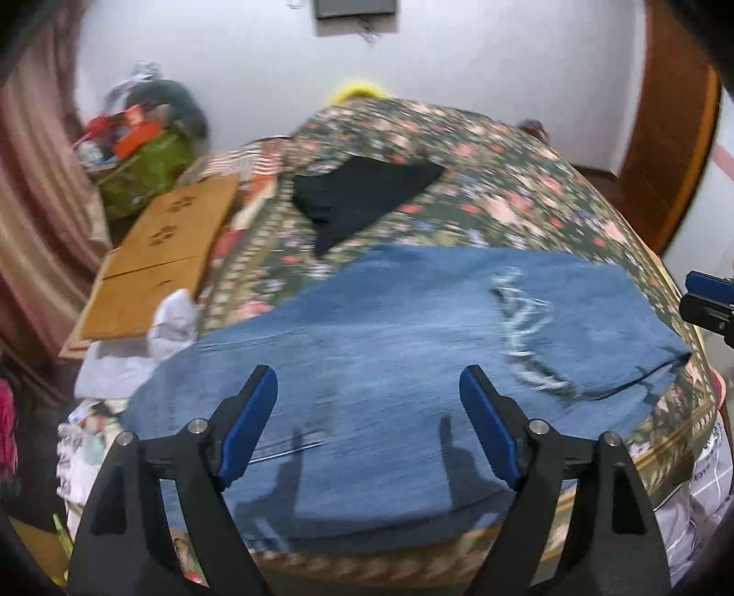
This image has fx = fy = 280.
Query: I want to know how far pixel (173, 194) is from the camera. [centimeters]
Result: Approximately 64.4 centimeters.
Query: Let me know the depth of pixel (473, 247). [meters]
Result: 0.258 meters from the camera.
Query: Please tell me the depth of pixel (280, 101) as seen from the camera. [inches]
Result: I'd say 46.5 inches.
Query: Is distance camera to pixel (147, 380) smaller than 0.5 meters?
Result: yes
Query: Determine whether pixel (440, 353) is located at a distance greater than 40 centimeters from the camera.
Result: no
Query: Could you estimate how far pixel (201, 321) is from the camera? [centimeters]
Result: Depth: 29.3 centimeters.
